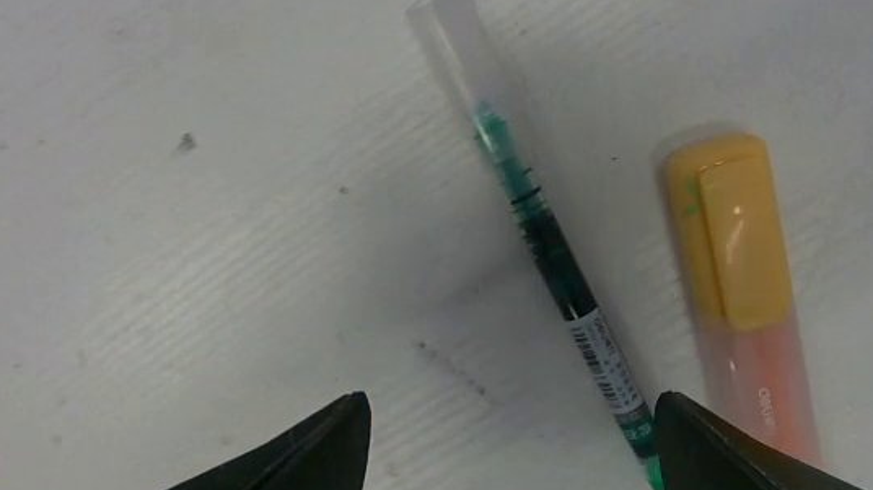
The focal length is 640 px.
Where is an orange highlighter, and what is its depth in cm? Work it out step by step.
Location: (720, 178)
Opposite edges: (695, 314), (792, 296)
Apparent size = √((792 − 695)² + (314 − 296)²) = 99 px
Physical size ≈ 2.4 cm
Distance from the camera = focal length × physical size / apparent size = 640 × 2.4 / 99 = 15.5 cm
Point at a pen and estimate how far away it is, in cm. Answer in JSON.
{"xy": [445, 20], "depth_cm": 15.1}
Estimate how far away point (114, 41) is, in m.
0.15
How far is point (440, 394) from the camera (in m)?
0.18
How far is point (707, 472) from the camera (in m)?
0.11
